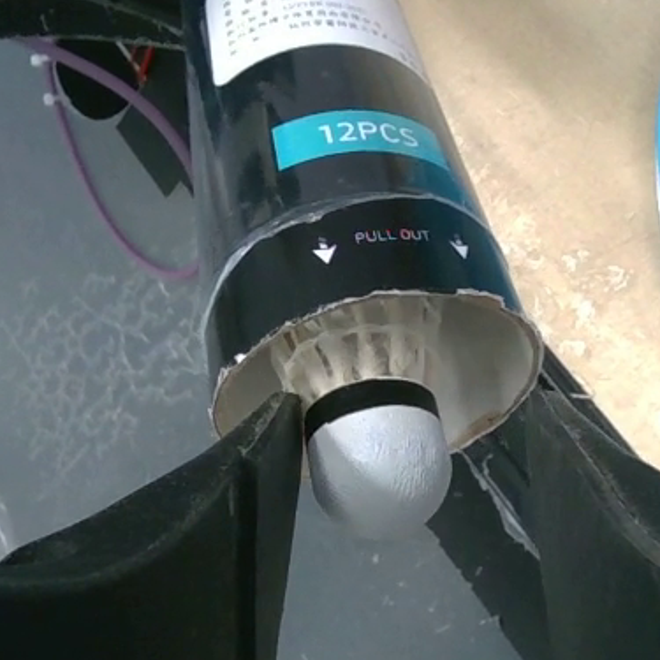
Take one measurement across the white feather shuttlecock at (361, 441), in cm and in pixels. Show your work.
Real size ≈ 4.2 cm
Edge pixels: (353, 303), (368, 535)
Apparent size = √((368 - 353)² + (535 - 303)²) = 232 px
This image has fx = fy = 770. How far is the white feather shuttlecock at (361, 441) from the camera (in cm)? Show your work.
Depth = focal length · real size / apparent size = 770 · 4.2 / 232 = 13.9 cm
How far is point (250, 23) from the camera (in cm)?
18.1
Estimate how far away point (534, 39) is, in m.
0.388
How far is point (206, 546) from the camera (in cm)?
8.1
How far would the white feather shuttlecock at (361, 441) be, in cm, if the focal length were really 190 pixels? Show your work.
Depth = focal length · real size / apparent size = 190 · 4.2 / 232 = 3.4 cm
